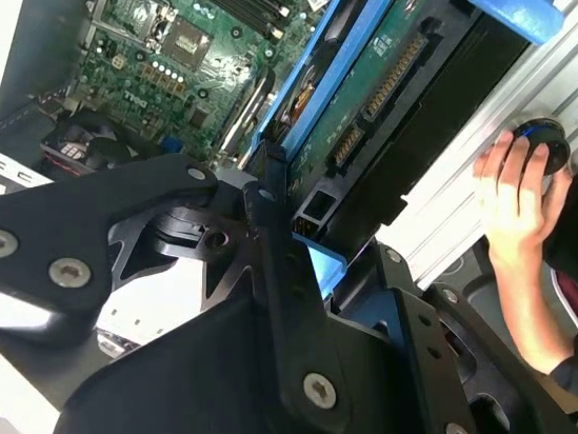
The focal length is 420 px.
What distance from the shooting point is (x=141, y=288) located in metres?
0.643

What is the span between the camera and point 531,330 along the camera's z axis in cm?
63.6

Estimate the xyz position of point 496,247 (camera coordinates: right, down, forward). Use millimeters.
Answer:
(273, 39, 554)

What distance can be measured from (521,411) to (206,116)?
1.419 ft

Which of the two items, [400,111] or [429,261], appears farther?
[429,261]

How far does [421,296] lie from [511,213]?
0.416 m

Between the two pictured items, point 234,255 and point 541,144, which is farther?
point 541,144

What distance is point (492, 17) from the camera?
0.093m

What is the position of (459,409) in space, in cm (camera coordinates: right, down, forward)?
(3.1, 3.4, 7.6)

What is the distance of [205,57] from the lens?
17.00 inches

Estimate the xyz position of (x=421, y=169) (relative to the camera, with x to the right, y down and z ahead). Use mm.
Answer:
(36, -13, 114)

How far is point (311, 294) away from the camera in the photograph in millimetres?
84

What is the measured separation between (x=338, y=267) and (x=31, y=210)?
0.082m

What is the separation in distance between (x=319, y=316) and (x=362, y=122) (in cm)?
5.6

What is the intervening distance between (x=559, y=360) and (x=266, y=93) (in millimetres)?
637

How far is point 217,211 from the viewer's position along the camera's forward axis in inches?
4.41

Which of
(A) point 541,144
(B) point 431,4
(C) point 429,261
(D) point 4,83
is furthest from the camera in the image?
(C) point 429,261

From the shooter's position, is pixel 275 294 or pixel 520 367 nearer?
pixel 275 294

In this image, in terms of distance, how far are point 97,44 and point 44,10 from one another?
0.364 ft

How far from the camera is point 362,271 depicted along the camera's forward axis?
0.126 metres

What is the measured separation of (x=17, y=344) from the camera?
0.204ft

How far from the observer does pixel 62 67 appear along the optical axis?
0.415m

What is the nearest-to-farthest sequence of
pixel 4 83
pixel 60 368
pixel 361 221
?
pixel 60 368 → pixel 361 221 → pixel 4 83
